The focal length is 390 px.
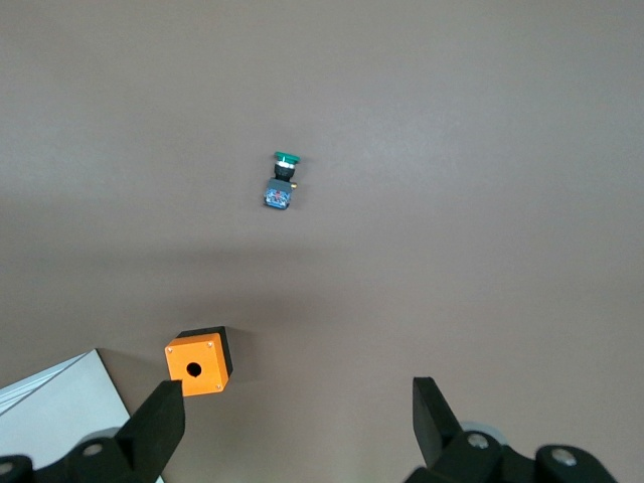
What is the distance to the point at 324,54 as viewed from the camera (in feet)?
1.793

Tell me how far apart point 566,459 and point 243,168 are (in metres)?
0.537

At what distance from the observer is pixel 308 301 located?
1.974ft

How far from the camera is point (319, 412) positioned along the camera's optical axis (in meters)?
0.630

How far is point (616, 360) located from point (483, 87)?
0.472m

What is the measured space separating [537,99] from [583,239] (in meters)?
0.219

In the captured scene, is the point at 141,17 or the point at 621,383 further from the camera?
the point at 621,383

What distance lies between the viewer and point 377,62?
1.794ft

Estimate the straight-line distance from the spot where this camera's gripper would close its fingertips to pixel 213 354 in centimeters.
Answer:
42.0

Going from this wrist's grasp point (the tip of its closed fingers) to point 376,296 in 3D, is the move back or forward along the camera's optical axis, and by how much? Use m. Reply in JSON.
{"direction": "forward", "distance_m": 0.435}

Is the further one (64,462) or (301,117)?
(301,117)

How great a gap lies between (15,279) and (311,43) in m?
0.576

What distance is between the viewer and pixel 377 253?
58.8 cm

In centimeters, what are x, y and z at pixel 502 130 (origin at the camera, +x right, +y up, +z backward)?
(25.6, 16.2, -55.7)

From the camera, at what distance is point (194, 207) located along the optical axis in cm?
58.3

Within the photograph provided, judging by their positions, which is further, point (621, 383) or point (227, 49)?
point (621, 383)

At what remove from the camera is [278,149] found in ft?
1.864

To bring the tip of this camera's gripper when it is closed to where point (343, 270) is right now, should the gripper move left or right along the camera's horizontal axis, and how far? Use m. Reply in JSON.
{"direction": "right", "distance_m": 0.040}

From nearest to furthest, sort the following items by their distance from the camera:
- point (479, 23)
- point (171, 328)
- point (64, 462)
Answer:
point (64, 462)
point (479, 23)
point (171, 328)

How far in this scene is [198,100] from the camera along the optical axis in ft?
1.835

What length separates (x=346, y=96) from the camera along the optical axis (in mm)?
555

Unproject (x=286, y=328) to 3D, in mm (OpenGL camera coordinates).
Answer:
(-60, -134, -609)

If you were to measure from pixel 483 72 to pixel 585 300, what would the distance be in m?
0.375

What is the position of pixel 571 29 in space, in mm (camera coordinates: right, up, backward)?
(341, 296, -534)

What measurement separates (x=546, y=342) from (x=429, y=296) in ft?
0.661

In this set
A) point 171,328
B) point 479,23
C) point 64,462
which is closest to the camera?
point 64,462

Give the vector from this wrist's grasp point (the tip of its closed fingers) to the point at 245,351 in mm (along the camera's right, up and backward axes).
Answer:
(-115, -112, -452)
